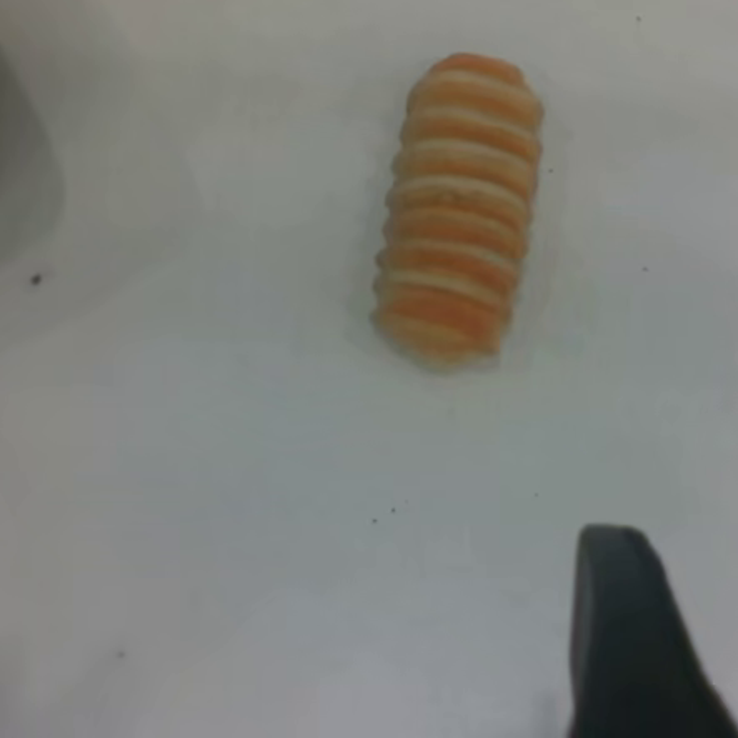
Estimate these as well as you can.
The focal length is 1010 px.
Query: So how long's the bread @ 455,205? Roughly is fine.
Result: roughly 14 cm
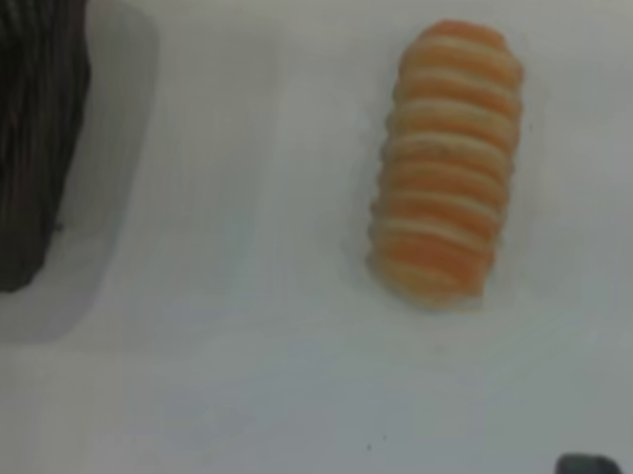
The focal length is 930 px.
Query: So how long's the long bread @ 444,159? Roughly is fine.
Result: roughly 14 cm
